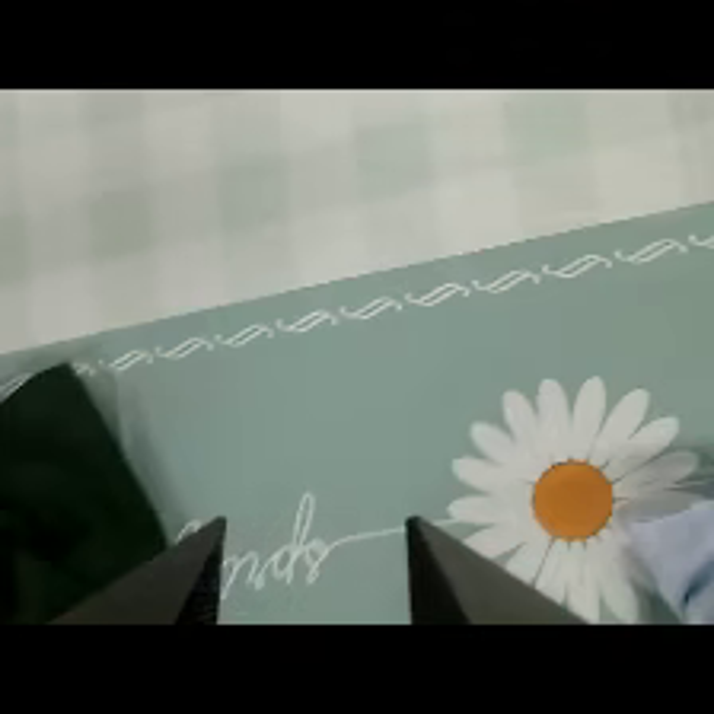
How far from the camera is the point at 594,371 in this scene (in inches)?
15.11

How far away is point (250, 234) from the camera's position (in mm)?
429

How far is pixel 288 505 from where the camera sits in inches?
15.93

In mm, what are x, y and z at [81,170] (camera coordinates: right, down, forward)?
(-142, -140, 453)

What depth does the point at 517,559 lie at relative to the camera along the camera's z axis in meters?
0.378

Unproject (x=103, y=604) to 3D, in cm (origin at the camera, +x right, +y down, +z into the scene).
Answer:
(-3.9, 3.9, 13.8)

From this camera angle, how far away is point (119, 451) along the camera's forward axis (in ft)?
1.393

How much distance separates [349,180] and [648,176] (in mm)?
161

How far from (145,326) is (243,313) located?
6.1 centimetres

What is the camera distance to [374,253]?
1.358 ft

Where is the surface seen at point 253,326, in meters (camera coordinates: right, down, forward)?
(-0.033, -0.040, 0.422)

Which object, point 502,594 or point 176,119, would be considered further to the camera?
point 176,119

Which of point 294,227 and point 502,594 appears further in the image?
point 294,227

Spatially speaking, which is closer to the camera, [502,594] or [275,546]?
[502,594]

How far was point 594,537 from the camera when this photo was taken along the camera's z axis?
1.218ft

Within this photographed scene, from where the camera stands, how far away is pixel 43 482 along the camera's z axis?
43.1 centimetres

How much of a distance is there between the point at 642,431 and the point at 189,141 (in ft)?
1.001

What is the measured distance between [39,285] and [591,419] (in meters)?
0.331

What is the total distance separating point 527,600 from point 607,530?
256mm

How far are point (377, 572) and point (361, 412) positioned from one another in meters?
0.086

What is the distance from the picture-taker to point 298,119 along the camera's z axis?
0.430 m
